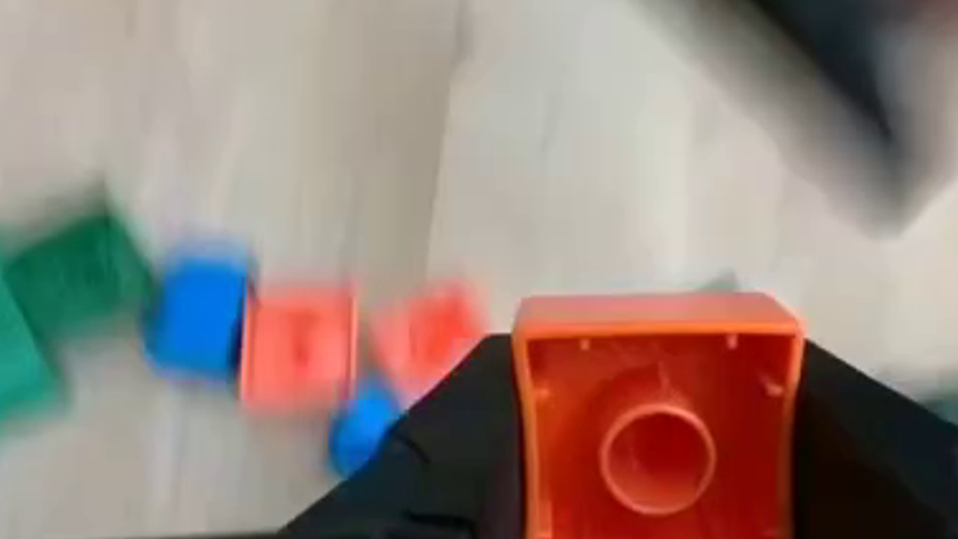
sensor-to-small orange block at (x=298, y=367) distance	244mm
the small orange block at (x=298, y=367) width (real)	31mm
distance the blue block at (x=196, y=319) to the small orange block at (x=298, y=367)	32mm
estimated width of the blue block at (x=196, y=319)	24mm
